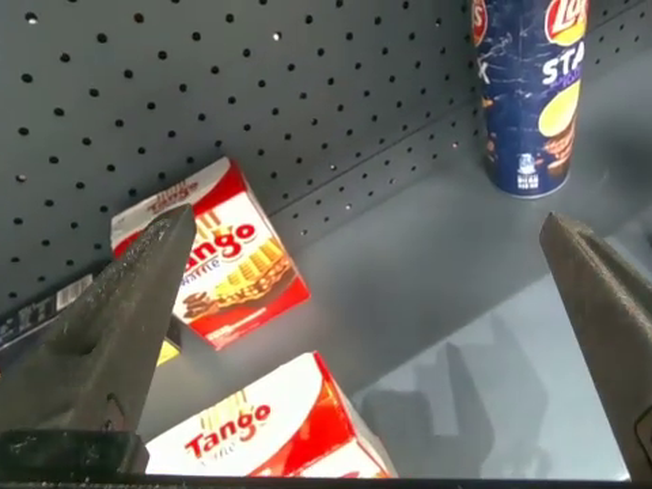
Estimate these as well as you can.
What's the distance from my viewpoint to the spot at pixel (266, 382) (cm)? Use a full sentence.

Looking through the camera, the spot at pixel (266, 382) is about 20.0 centimetres away.

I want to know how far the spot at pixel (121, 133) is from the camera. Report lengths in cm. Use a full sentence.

The z-distance from the camera to the spot at pixel (121, 133) is 30.7 centimetres.

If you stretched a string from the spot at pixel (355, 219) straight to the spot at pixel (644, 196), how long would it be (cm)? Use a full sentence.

From the spot at pixel (355, 219) to the spot at pixel (644, 196) it is 24.6 centimetres.

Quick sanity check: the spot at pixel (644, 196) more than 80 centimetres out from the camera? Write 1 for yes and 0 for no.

0

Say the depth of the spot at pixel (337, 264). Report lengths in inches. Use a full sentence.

Along the camera's viewing axis, the spot at pixel (337, 264) is 16.2 inches out.

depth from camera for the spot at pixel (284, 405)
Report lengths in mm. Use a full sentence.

Looking through the camera, the spot at pixel (284, 405) is about 188 millimetres away.

